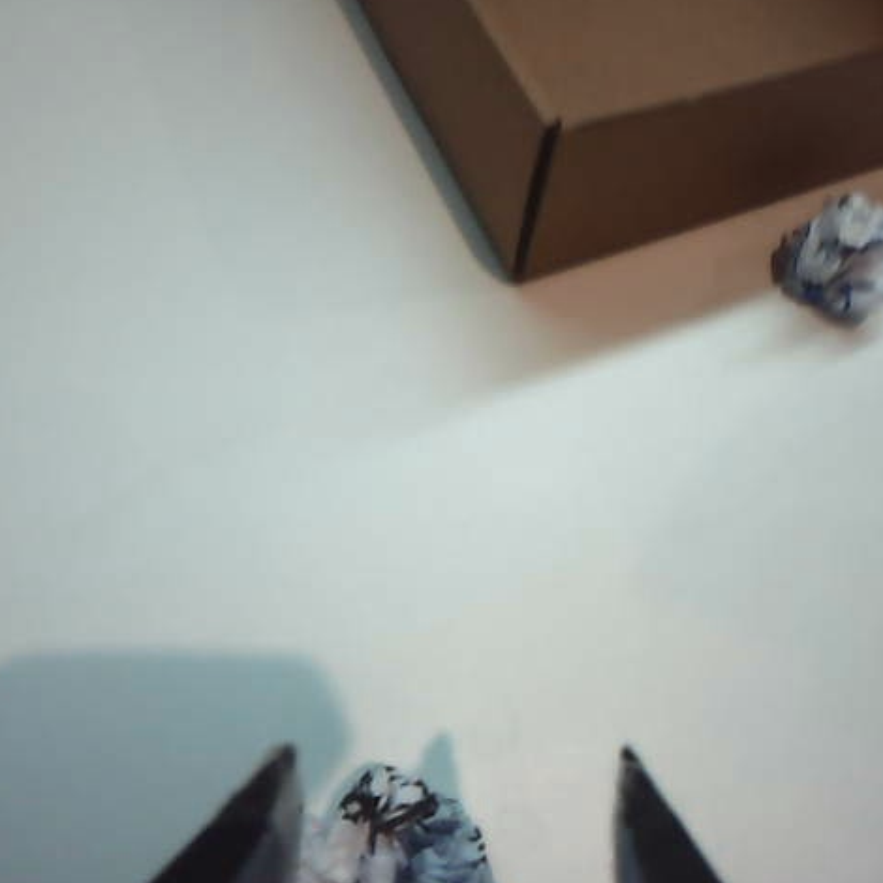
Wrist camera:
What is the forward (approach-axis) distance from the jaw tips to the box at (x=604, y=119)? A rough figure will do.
Estimated 14 cm.
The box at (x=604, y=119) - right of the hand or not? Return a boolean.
True
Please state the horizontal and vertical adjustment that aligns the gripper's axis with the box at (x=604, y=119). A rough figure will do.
Go 2 cm to the right and 5 cm up.
